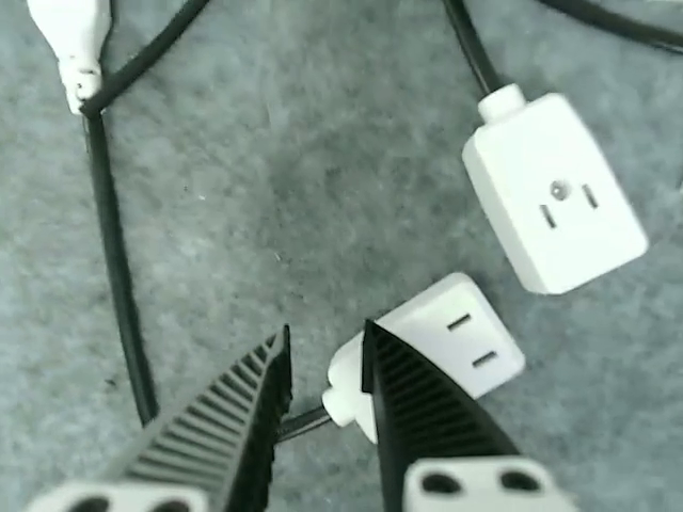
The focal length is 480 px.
Input: what's the real distance the white two-slot socket at column 454, row 341 to the white three-hole socket at column 555, row 204
Give it in cm.
Output: 4.5
